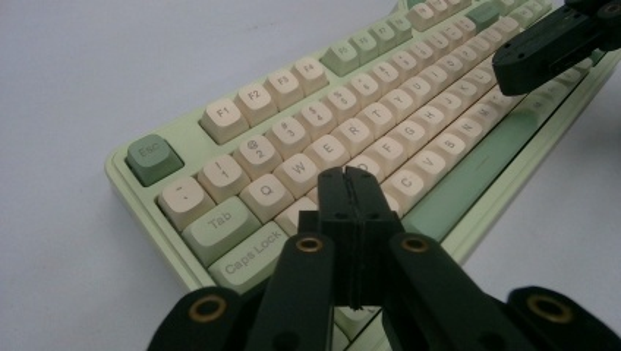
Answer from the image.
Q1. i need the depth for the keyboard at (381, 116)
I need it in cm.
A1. 17.2

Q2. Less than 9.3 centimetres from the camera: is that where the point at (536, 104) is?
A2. No.

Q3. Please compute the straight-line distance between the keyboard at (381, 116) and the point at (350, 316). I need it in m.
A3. 0.106

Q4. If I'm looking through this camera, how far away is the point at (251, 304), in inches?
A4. 2.5

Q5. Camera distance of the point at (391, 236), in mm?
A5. 77

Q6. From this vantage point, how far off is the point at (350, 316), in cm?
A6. 10.6

